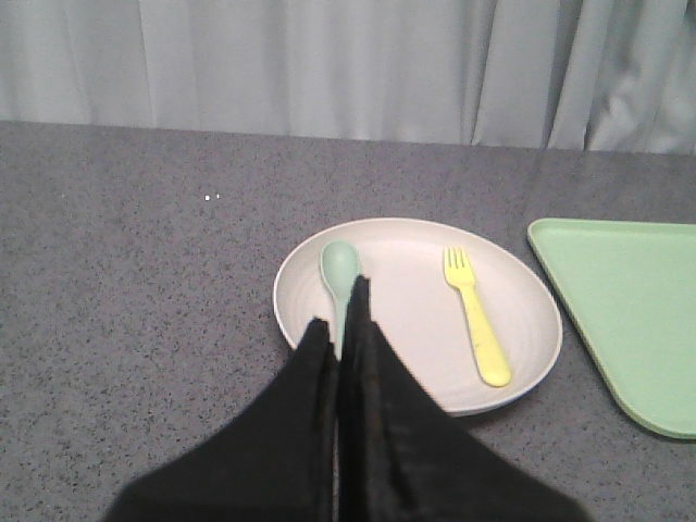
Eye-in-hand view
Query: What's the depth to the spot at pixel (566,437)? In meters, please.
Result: About 0.360 m
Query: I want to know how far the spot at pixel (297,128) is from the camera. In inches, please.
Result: About 29.3 in
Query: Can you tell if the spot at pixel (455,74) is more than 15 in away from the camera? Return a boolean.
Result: True
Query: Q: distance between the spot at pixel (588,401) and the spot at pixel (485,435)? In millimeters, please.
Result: About 88 mm
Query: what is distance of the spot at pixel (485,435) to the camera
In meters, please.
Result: About 0.359 m
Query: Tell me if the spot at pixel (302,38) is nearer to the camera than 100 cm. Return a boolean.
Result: True
